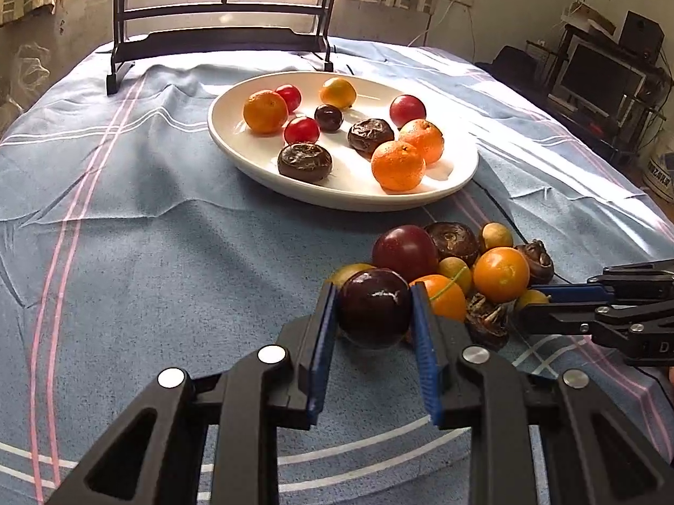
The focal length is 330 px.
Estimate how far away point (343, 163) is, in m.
0.29
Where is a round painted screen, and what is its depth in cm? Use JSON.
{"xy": [225, 35], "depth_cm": 43.8}
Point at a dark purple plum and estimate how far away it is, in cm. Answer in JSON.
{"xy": [375, 310], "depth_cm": 11.0}
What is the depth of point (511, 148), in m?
0.43
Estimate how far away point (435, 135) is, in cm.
29.7
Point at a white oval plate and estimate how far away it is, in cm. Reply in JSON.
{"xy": [344, 194], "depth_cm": 20.7}
